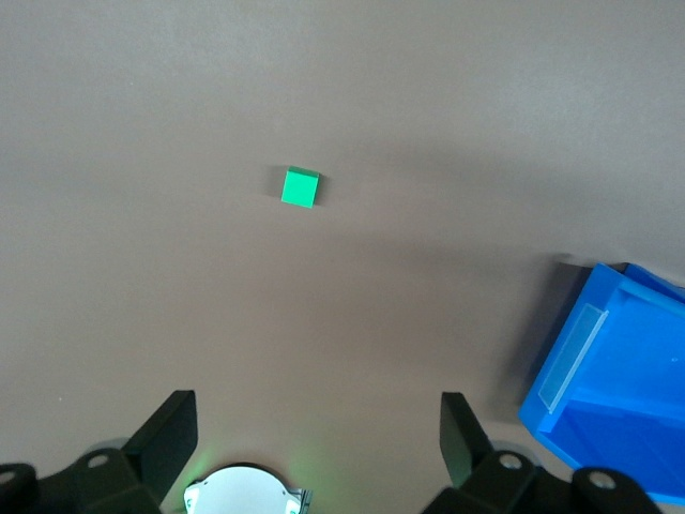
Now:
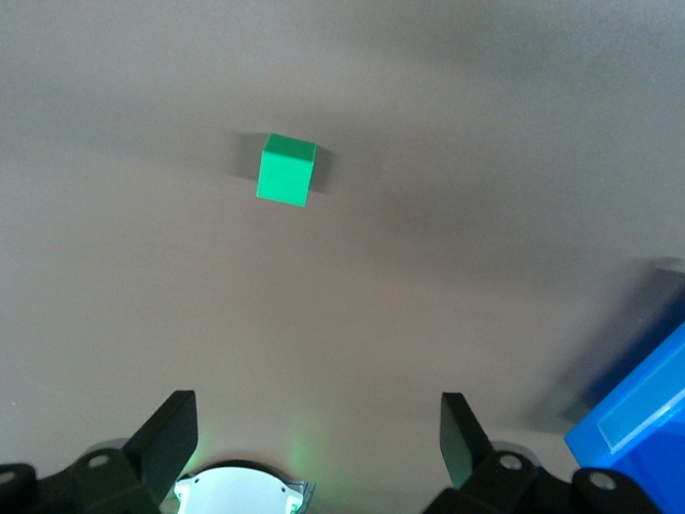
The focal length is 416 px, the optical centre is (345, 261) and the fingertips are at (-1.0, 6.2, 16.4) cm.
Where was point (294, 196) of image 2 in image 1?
[305, 200]
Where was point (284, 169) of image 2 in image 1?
[299, 182]
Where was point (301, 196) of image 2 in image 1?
[309, 200]
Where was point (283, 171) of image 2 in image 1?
[298, 183]
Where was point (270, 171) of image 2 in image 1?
[290, 183]
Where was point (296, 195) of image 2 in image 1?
[306, 199]
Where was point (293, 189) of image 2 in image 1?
[305, 195]
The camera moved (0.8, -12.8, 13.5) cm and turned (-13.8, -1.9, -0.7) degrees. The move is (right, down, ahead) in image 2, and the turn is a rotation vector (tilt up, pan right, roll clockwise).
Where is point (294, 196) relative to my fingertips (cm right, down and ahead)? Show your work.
Match in image 1: (305, 200)
Lens distortion: small
Without the rotation = (305, 200) rotated by (13.8, 1.9, 0.7) degrees = (318, 92)
Parallax in y = 92 - 196 = -104 px
Pixels from centre = 92 - 261 = -169 px
Depth = (focal length × move down - pixels from centre × move ahead) / parallax = (416 × (-12.8) - (-169) × 13.5) / (-104) = (-5324.8 - (-2281.5)) / (-104) = -3043.3 / (-104) = 29.3 cm
Right of the camera = (x - centre x) × depth / focal length = (294 - 345) × 29.3 / 416 = -3.6 cm
Down from the camera = (y - centre y) × depth / focal length = (196 - 261) × 29.3 / 416 = -4.6 cm
From the fingertips = (right, down, depth) - fingertips = (-3.6, -4.6, 29.3) - (-1.0, 6.2, 16.4) = (-2.6, -10.8, 12.9) cm
Between the fingers? no
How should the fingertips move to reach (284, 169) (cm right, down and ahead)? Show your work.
Match in image 1: (299, 182)
Lens distortion: small
Without the rotation = (299, 182) rotated by (13.8, 1.9, 0.7) degrees = (312, 71)
Parallax in y = 71 - 169 = -98 px
Pixels from centre = 71 - 261 = -190 px
Depth = (focal length × move down - pixels from centre × move ahead) / parallax = (416 × (-12.8) - (-190) × 13.5) / (-98) = (-5324.8 - (-2565)) / (-98) = -2759.8 / (-98) = 28.2 cm
Right of the camera = (x - centre x) × depth / focal length = (284 - 345) × 28.2 / 416 = -4.1 cm
Down from the camera = (y - centre y) × depth / focal length = (169 - 261) × 28.2 / 416 = -6.2 cm
From the fingertips = (right, down, depth) - fingertips = (-4.1, -6.2, 28.2) - (-1.0, 6.2, 16.4) = (-3.1, -12.4, 11.8) cm
Between the fingers? no
